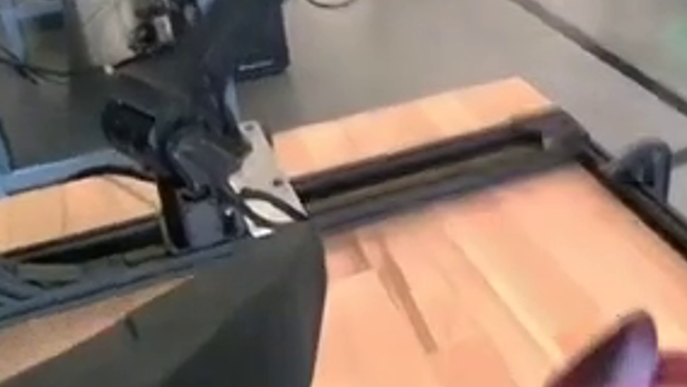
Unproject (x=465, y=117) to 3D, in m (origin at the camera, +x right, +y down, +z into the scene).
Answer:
(0.135, -0.083, 0.847)

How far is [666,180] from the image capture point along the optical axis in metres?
0.72

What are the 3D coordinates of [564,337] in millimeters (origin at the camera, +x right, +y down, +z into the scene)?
(167, 109, 583)

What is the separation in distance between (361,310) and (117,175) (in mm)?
317

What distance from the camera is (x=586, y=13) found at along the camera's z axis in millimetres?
3072

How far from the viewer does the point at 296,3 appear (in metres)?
3.38

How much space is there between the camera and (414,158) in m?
0.78

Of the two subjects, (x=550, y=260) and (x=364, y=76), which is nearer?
(x=550, y=260)

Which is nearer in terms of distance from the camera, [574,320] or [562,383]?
[562,383]

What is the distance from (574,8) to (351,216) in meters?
2.71

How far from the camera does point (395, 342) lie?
1.977 ft

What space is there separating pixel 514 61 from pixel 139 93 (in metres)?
2.33

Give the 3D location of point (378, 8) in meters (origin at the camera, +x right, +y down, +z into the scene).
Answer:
(0.153, -0.782, 3.278)

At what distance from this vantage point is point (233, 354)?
0.08m

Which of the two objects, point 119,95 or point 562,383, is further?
point 119,95

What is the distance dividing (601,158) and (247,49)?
35.1cm

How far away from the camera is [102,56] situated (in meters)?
2.83

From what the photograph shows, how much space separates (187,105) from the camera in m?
0.61

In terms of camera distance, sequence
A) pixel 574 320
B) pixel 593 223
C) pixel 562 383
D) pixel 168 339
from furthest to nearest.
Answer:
pixel 593 223, pixel 574 320, pixel 562 383, pixel 168 339

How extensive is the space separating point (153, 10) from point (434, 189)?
2.19 metres

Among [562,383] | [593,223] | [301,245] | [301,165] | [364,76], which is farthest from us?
[364,76]

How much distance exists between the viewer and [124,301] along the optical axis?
66.7cm

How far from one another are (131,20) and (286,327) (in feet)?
9.65
